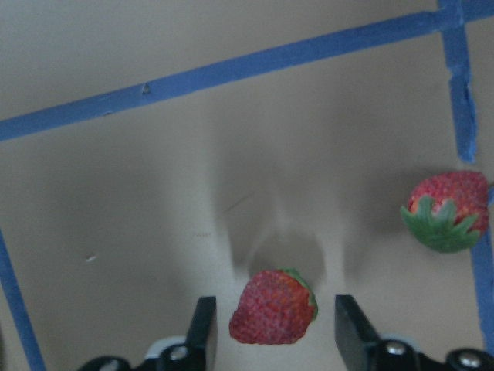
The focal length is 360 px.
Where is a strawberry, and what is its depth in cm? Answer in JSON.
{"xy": [276, 309], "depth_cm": 14.8}
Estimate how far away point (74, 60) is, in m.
0.17
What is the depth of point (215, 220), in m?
0.17
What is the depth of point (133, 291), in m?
0.18
